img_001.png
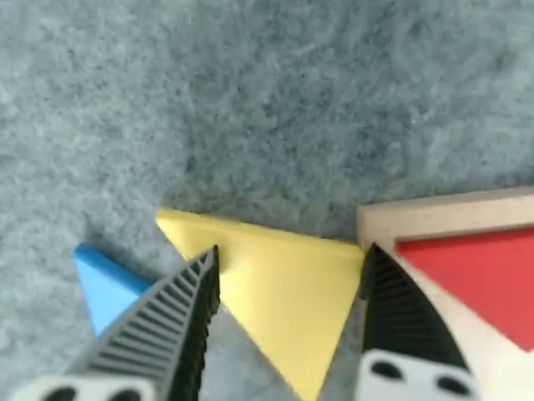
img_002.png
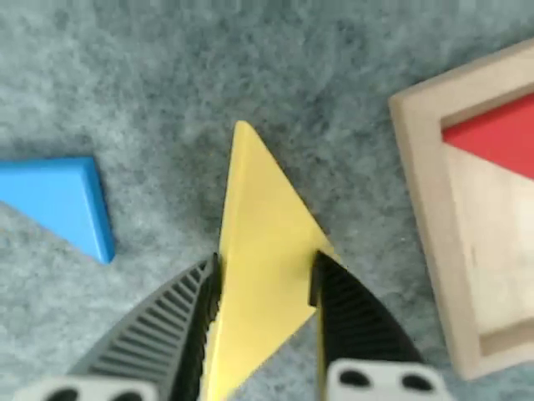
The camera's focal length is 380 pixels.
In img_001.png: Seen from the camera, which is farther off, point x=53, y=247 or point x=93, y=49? Point x=53, y=247 sits farther back.
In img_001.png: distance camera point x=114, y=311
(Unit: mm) The camera is 137 millimeters from point x=114, y=311.
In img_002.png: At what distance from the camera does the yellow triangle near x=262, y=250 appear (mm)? That's 113 millimeters.
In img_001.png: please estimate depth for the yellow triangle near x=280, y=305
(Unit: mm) Close to 136 millimeters.
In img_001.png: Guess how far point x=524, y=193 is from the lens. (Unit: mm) It's roughly 122 millimeters from the lens.
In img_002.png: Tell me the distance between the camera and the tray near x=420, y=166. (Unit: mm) It's about 105 millimeters away.
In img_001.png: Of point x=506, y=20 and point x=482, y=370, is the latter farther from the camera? Yes
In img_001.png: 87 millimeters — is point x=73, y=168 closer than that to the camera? No
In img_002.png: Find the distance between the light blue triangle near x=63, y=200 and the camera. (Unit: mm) It's 105 millimeters away.
